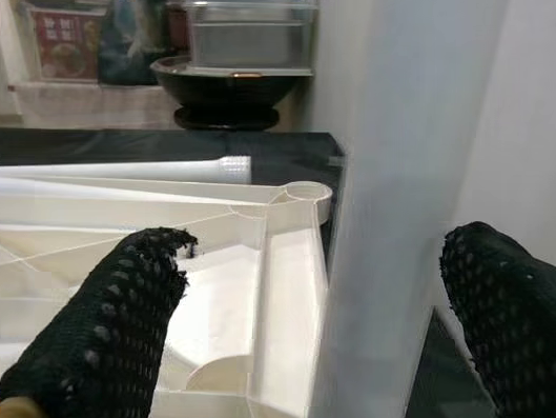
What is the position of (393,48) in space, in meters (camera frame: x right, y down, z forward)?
(0.022, -0.030, 0.080)

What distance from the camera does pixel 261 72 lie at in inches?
35.92

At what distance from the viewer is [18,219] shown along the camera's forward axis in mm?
443

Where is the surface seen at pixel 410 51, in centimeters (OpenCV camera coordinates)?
(2.5, -2.9, 8.1)

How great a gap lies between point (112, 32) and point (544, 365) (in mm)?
1304

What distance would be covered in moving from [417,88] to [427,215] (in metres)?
0.027

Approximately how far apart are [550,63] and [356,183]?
0.267 m

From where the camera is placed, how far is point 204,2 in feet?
2.846

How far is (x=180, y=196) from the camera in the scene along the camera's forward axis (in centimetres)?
47.1

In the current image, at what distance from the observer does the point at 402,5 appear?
7.7 cm

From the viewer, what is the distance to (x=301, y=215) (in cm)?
44.1

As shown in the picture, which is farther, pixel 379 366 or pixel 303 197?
pixel 303 197

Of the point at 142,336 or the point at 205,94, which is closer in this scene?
the point at 142,336

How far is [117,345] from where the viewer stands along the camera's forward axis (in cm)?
6.5

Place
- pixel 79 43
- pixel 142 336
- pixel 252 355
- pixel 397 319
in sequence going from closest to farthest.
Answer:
1. pixel 142 336
2. pixel 397 319
3. pixel 252 355
4. pixel 79 43

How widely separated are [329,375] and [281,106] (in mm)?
1005

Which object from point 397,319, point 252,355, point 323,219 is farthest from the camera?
point 323,219

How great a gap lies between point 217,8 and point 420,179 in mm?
892

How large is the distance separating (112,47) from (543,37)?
3.738 ft

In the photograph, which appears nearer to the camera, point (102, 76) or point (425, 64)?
point (425, 64)

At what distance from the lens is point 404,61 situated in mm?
81

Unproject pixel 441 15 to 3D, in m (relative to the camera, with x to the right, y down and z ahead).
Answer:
(0.029, -0.035, 0.078)

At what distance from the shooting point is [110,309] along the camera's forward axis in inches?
2.66
